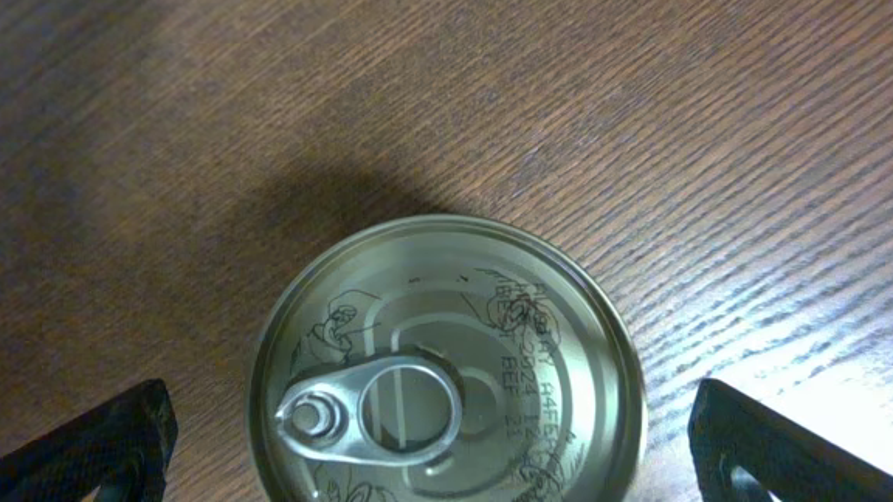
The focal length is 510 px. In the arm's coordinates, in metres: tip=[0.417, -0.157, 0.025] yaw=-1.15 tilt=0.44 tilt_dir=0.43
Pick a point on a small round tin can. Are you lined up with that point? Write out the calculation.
Small round tin can: at (447, 377)
Going straight down, the gripper lands at: (433, 402)
Error right in the image ≈ 0.002 m
Error up in the image ≈ 0.005 m
Image right, in the arm's axes = (cos(yaw), sin(yaw)) = (cos(-1.15), sin(-1.15)) = (0.408, -0.913)
Image up, in the arm's axes = (-sin(yaw), cos(yaw)) = (0.913, 0.408)
Move = error right × image right + error up × image up = 0.002 × (0.408, -0.913) + 0.005 × (0.913, 0.408) = (0.005, 0.000) m
Target = tip + move = (0.417, -0.157) + (0.005, 0.000) = (0.422, -0.157) m
Length of the move = √(0.005² + 0.000²) = 0.005 m
Lined up (within 0.02 m)? 0.005 < 0.02, so yes
